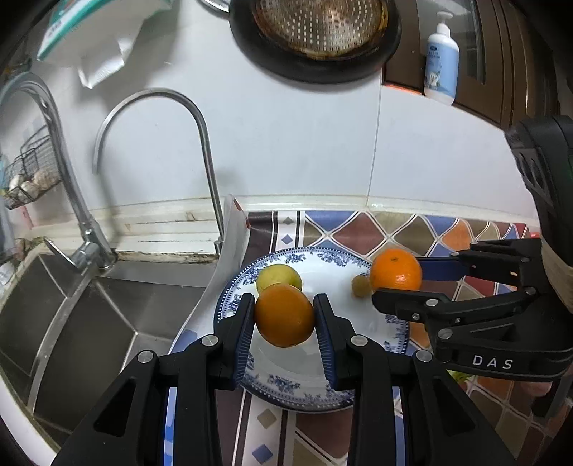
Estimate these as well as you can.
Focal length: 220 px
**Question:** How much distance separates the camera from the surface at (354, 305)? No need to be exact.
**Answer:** Depth: 24cm.

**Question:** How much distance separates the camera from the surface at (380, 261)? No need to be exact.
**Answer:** Depth: 14cm.

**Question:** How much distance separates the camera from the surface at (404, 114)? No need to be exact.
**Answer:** Depth: 25cm.

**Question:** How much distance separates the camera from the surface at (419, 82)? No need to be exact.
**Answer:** Depth: 26cm.

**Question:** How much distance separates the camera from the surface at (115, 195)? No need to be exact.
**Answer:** Depth: 34cm.

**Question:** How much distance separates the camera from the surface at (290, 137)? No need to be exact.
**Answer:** Depth: 29cm.

